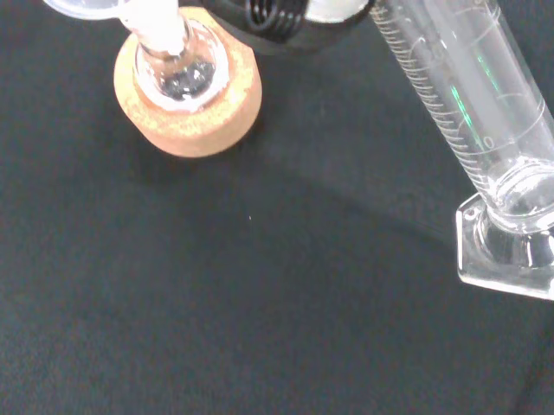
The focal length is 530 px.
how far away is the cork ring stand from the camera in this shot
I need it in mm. The estimated depth of the cork ring stand from the camera is 282 millimetres.
